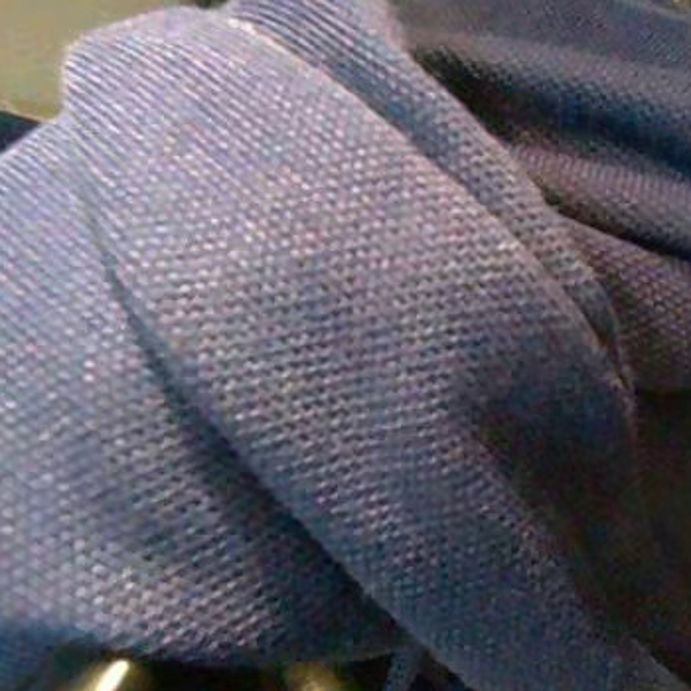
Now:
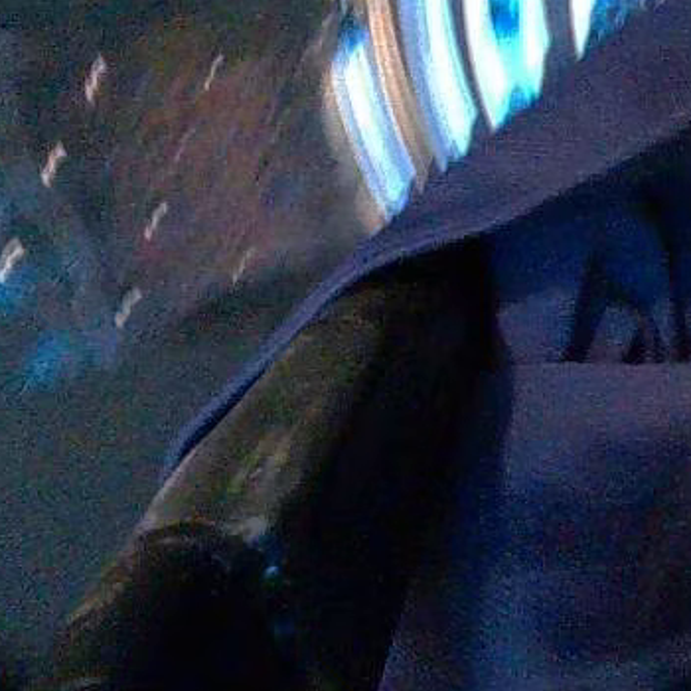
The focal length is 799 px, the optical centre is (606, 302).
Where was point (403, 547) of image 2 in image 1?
on the gripper
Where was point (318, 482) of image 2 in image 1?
on the gripper
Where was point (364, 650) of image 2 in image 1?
on the gripper
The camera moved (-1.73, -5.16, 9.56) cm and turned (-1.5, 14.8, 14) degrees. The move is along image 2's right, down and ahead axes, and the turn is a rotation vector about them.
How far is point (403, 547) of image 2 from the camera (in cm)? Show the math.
Same point in image 1: it moves with the camera, so can't triangulate
Estimated depth ≈ 6.9 cm
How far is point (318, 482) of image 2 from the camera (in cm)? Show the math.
Same point in image 1: it moves with the camera, so can't triangulate
Estimated depth ≈ 5.7 cm
